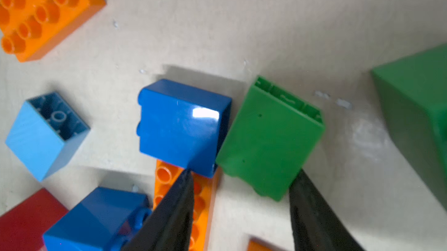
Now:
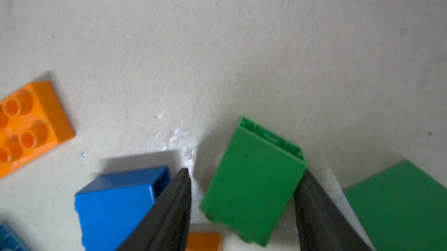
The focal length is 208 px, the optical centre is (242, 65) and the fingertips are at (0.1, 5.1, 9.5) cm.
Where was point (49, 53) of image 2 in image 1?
out of view
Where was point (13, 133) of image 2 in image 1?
out of view
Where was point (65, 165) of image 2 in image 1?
[100, 36]
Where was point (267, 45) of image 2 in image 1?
out of view
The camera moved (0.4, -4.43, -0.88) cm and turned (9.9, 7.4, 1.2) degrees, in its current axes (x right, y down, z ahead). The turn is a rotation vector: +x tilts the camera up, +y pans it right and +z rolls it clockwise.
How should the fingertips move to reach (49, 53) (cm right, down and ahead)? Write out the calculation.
Match in image 1: out of view, so can't triangulate
Depth ≈ 10.8 cm
Right of the camera = (x − centre x) × depth ÷ focal length = (49 − 242) × 10.8 ÷ 208 = -10.0 cm
Down from the camera = (y − centre y) × depth ÷ focal length = (53 − 65) × 10.8 ÷ 208 = -0.6 cm
From the fingertips = (right, down, depth) − fingertips = (-10.0, -0.6, 10.8) − (0.1, 5.1, 9.5) = (-10.1, -5.7, 1.3) cm
Between the fingers? no
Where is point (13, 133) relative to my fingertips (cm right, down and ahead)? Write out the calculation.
Match in image 1: out of view, so can't triangulate
Depth ≈ 10.2 cm
Right of the camera ≈ -11.3 cm
Down from the camera ≈ 3.1 cm
From the fingertips = (right, down, depth) − fingertips = (-11.3, 3.1, 10.2) − (0.1, 5.1, 9.5) = (-11.4, -2.0, 0.7) cm
Between the fingers? no
